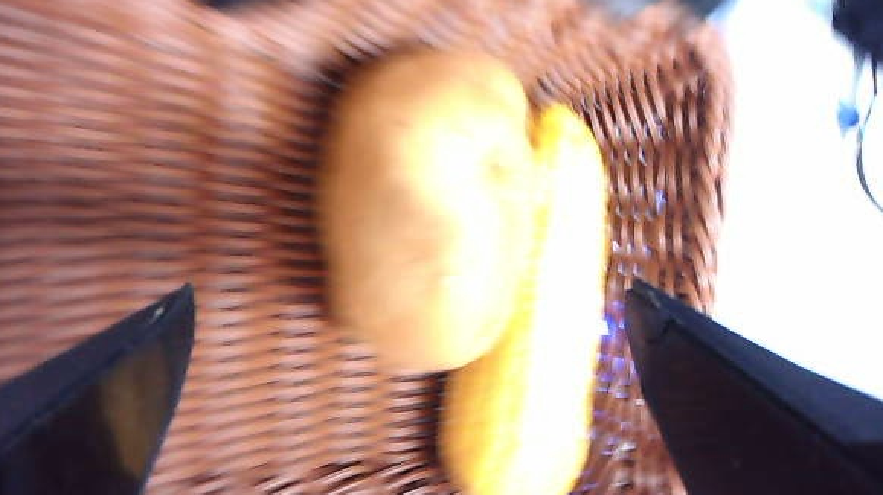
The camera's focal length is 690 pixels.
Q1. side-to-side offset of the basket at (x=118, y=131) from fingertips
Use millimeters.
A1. 81 millimeters to the left or so.

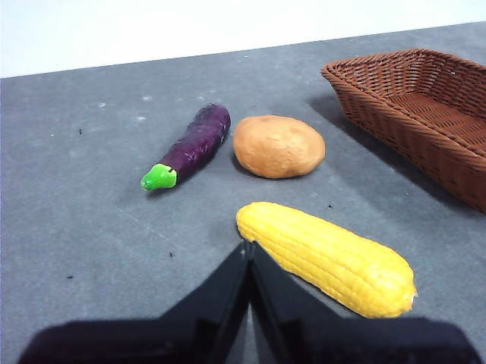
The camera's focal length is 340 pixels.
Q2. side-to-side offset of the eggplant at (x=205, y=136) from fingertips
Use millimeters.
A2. 46 millimeters to the left or so.

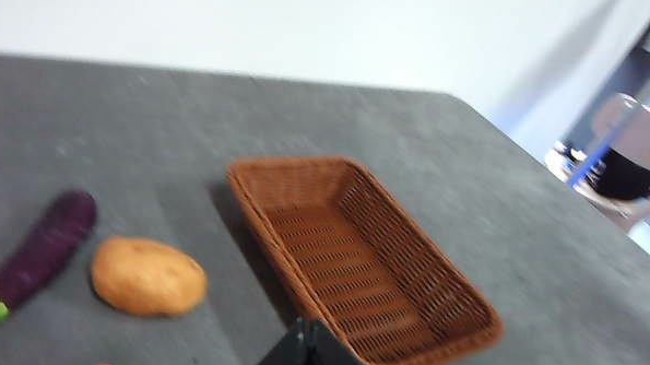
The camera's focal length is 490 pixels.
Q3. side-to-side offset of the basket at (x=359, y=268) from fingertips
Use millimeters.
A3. 58 millimeters to the right or so.

